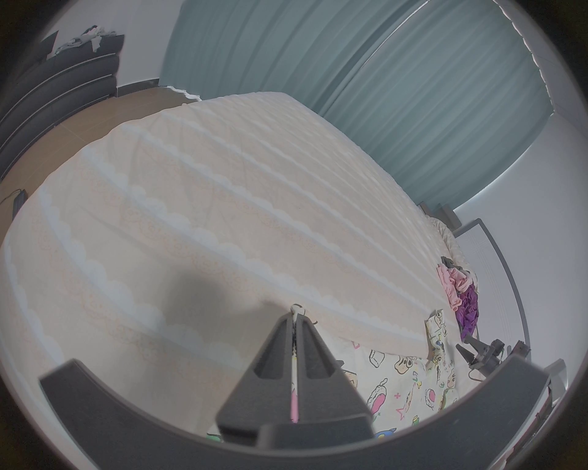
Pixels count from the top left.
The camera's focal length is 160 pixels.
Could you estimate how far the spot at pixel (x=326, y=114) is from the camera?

41.6 in

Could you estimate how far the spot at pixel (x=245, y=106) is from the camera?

14.2 in

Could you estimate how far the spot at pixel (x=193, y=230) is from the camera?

5.2 in

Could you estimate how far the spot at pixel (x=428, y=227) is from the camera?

34.5 in

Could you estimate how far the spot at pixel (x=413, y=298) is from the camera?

11.2 in

